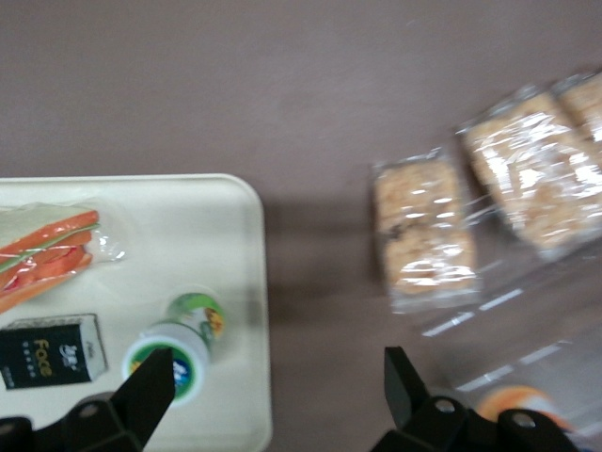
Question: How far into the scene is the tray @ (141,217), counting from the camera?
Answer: 305 mm.

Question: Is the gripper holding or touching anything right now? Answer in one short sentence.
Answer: The gripper's jaws are open and don't appear to be holding anything.

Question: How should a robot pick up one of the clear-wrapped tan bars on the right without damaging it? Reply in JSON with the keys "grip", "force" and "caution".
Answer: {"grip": "close the jaws across the narrower sides of the bar", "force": "light", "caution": "the bar may crumble and the plastic wrap may slip"}

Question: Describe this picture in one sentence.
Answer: Open black gripper jaws are seen above a grey-brown surface, with various small packaged items on the left and clear-wrapped tan bars on the right.

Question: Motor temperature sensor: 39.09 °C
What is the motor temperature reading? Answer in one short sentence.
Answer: The motor temperature is 39.09 °C.

